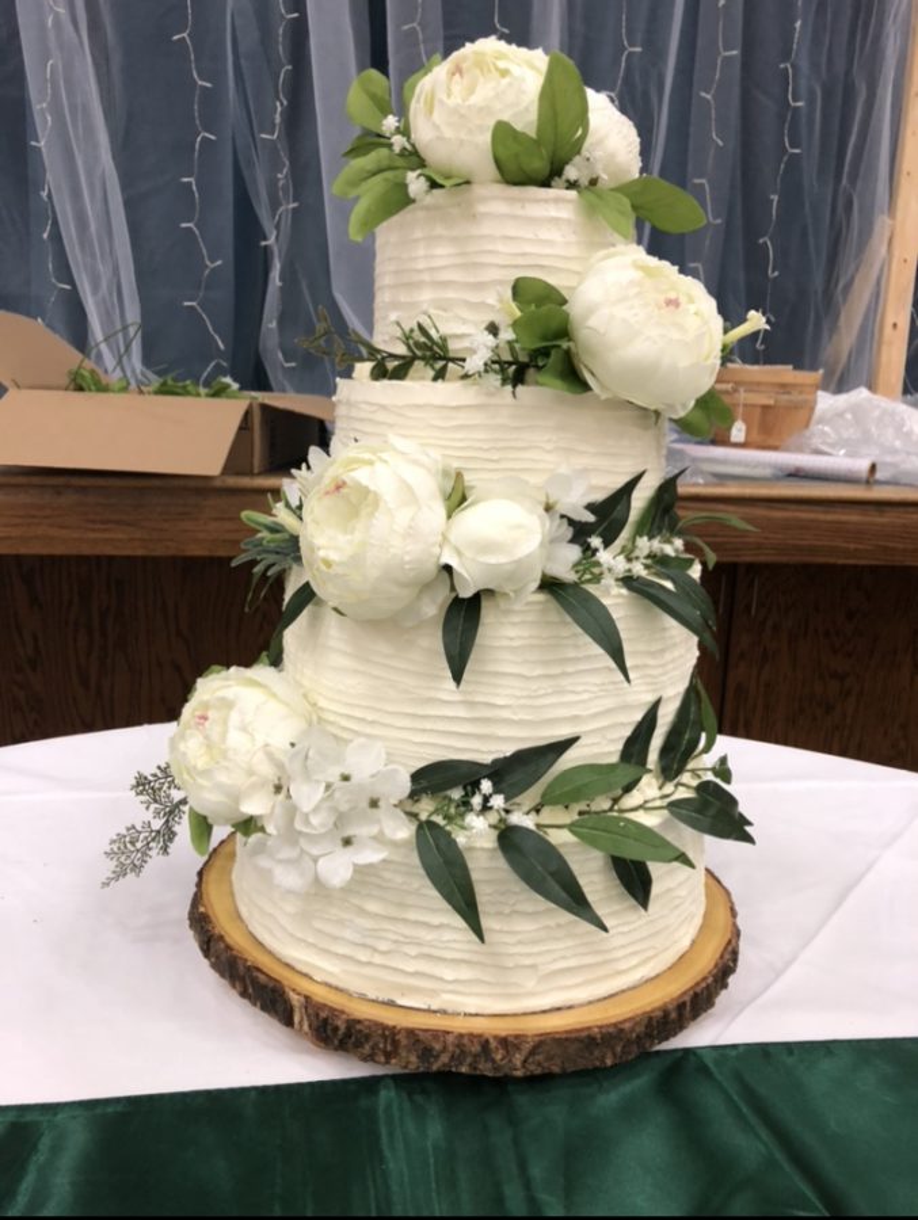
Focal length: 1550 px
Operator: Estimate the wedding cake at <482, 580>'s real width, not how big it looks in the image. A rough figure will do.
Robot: 0.29 meters.
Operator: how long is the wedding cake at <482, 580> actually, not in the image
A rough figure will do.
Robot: 0.61 meters.
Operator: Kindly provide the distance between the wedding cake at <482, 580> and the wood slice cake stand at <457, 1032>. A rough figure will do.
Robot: 0.28 meters.
